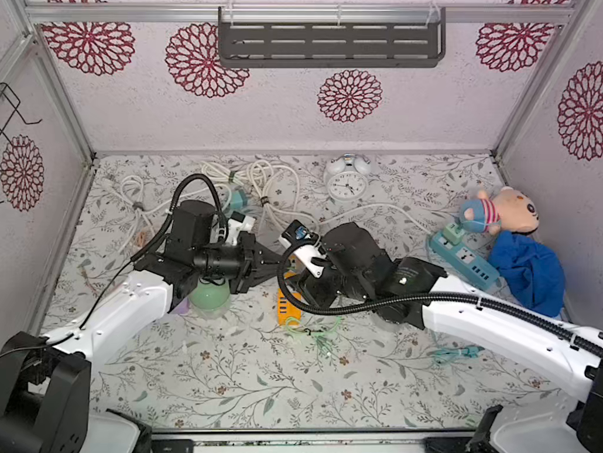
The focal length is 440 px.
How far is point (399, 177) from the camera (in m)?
1.187
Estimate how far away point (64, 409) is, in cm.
41.9
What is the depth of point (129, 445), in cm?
63.2
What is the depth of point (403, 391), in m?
0.839
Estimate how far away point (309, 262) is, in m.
0.681
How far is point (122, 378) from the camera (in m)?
0.850
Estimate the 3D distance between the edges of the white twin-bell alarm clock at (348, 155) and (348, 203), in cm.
13.0
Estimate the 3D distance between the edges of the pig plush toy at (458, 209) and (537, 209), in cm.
17.5
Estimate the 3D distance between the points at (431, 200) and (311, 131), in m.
0.375
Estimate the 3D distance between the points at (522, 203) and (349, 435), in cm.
64.6
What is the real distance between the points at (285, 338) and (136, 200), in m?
0.517
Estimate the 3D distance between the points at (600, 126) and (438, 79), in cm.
36.2
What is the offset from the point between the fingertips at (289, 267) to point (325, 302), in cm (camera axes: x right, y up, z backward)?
5.6, -4.5, 7.5
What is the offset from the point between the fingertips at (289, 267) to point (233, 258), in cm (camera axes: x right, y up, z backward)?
-9.5, 2.4, 5.7
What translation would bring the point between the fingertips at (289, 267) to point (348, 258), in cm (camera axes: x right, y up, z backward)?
7.6, 4.2, 18.2
